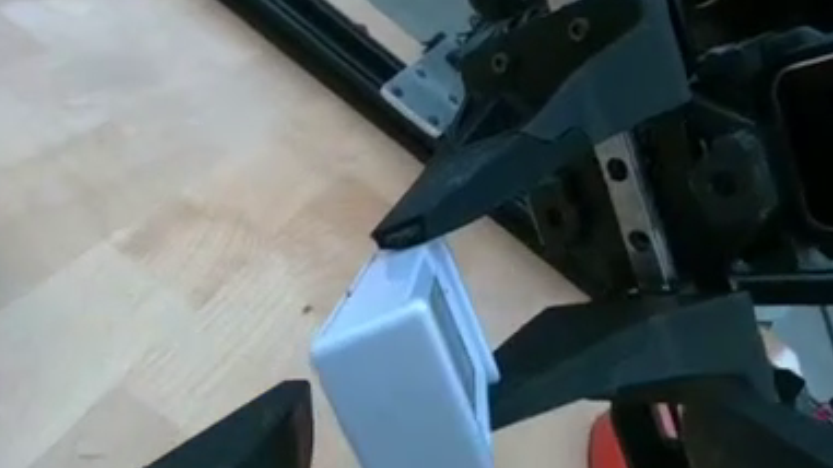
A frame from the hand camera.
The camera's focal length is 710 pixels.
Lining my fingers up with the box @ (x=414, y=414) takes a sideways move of 1.2 centimeters to the left.
